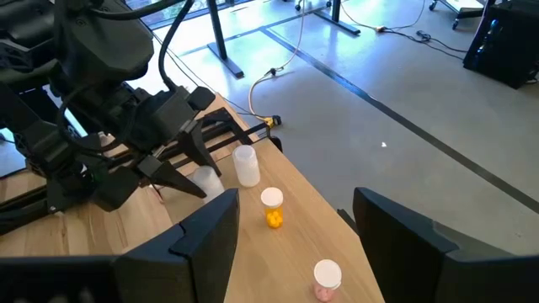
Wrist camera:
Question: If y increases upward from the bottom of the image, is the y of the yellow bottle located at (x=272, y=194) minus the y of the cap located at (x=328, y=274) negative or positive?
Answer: positive

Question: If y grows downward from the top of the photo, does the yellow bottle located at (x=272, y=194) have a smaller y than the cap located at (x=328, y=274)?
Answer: yes

